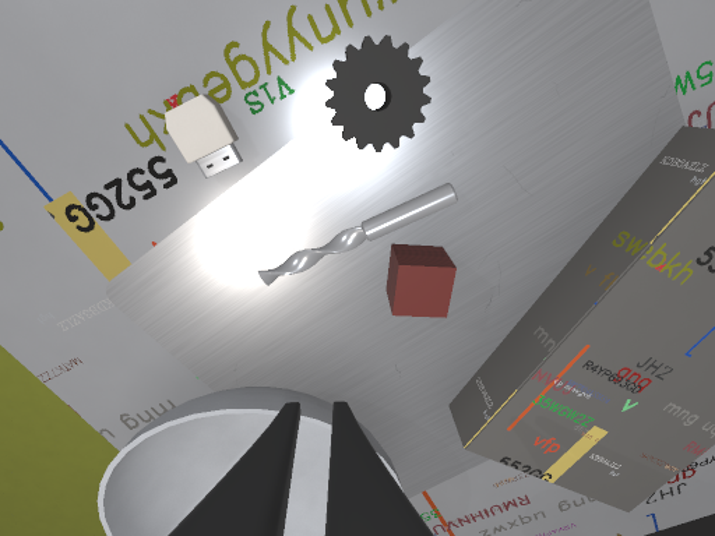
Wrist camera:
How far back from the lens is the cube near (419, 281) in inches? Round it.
7
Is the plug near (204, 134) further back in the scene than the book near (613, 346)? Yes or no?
No.
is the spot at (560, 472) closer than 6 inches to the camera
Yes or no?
No.
